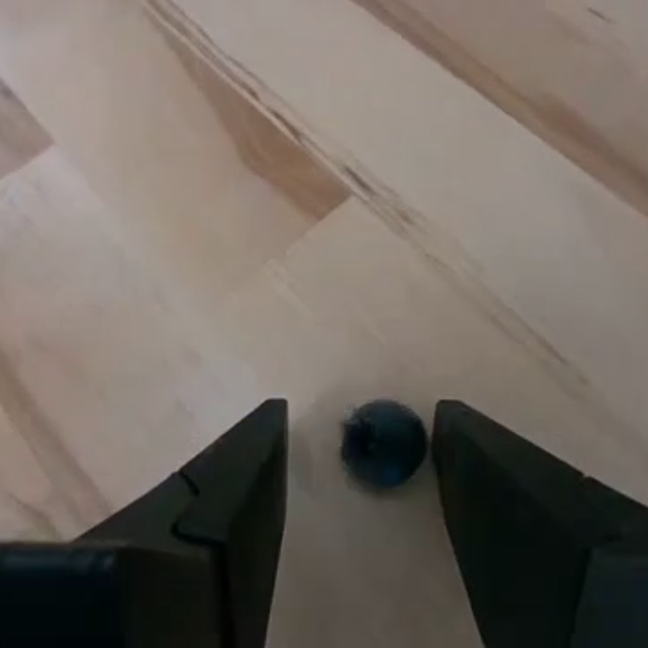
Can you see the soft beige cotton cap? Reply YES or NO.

NO

Do you have the tiny dark berry in sight? Reply YES or NO.

YES

